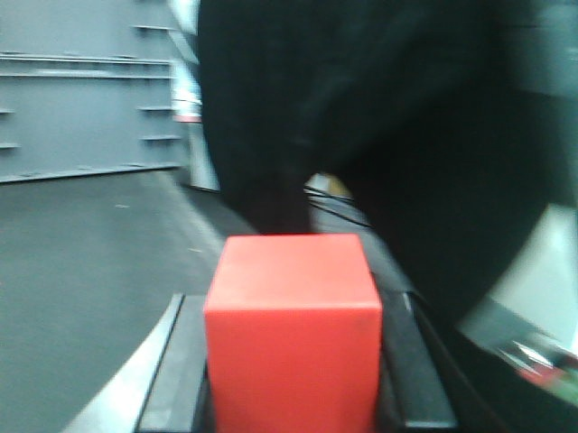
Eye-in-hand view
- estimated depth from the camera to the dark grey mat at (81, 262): 0.663 m
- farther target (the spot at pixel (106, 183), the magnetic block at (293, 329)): The spot at pixel (106, 183)
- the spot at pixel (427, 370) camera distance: 0.086 m
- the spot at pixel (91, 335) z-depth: 0.494 m
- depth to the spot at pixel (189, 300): 0.102 m
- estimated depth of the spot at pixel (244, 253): 0.102 m
